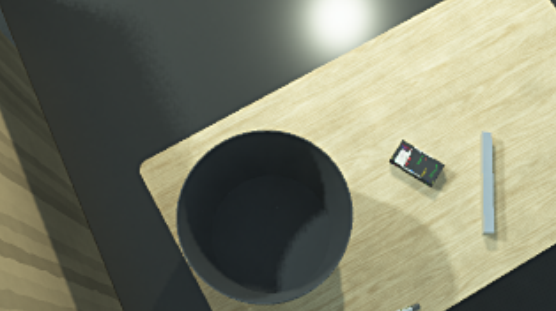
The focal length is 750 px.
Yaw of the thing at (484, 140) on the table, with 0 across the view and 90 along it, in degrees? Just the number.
87
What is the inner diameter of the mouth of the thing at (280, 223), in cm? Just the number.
20.9
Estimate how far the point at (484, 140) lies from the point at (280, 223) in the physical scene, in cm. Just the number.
30.4
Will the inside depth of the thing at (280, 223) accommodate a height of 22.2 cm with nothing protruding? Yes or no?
no
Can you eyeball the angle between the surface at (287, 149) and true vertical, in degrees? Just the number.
8
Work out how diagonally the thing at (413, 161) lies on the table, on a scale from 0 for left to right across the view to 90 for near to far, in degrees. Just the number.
34
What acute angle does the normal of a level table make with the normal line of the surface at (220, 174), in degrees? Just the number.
77
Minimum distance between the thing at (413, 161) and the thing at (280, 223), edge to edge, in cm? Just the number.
10.0
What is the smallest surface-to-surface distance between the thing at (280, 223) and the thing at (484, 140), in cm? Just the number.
19.1
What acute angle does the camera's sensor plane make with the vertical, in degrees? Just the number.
73
